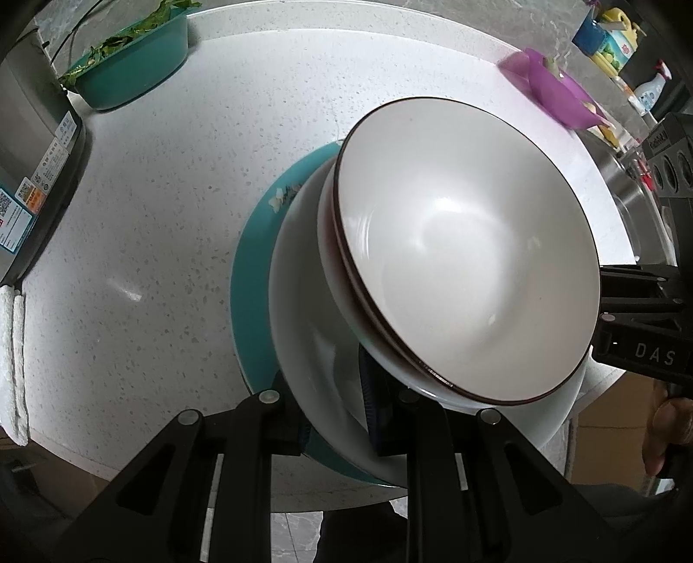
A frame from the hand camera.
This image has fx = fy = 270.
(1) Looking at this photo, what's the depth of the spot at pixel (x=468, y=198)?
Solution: Its depth is about 11.9 centimeters.
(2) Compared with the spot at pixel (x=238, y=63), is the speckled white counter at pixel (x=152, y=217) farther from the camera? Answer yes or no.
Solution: No.
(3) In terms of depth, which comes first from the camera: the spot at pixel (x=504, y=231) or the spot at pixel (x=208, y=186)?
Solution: Closer: the spot at pixel (x=504, y=231)
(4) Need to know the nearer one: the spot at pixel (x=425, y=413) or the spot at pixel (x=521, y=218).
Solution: Pretty sure it's the spot at pixel (x=425, y=413).
